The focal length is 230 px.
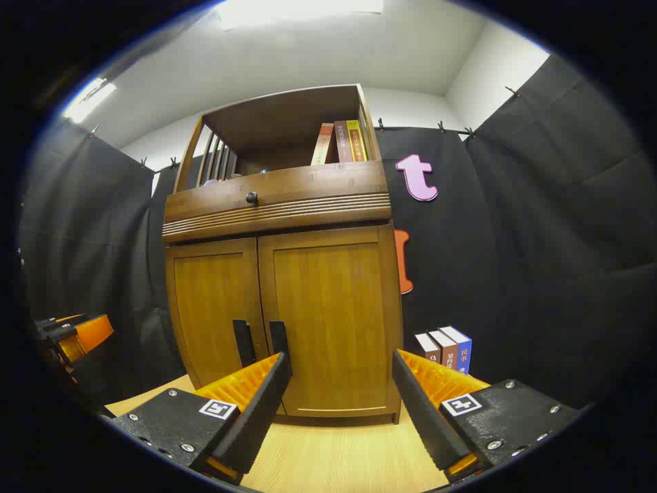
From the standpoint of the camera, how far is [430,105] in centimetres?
142.2

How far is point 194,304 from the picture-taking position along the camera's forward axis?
44.5 centimetres

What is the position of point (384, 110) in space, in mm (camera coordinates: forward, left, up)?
(1453, -463, 1293)

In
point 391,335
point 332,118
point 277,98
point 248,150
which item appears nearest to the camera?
point 391,335

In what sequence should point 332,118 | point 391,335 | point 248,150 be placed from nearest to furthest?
point 391,335, point 332,118, point 248,150

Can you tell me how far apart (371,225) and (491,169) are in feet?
3.303

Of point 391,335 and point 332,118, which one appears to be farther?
point 332,118

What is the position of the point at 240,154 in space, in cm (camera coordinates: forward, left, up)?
(92.8, 43.3, 51.5)

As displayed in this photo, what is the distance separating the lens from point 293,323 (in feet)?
1.396

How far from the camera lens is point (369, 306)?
1.358ft

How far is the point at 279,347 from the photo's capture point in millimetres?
400

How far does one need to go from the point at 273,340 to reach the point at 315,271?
0.187 m

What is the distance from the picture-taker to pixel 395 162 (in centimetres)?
101.1

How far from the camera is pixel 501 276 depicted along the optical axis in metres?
0.836

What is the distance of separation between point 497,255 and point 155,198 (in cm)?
208.2

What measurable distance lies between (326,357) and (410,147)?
116.3 cm

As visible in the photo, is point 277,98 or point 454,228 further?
point 454,228

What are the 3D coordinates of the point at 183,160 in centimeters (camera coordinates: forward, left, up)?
(54.5, 47.2, 32.0)

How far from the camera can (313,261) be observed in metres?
0.440

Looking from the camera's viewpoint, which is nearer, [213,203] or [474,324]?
[213,203]

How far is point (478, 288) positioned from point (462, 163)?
2.461 feet

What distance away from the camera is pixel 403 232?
932 mm

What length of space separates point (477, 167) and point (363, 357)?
4.004ft
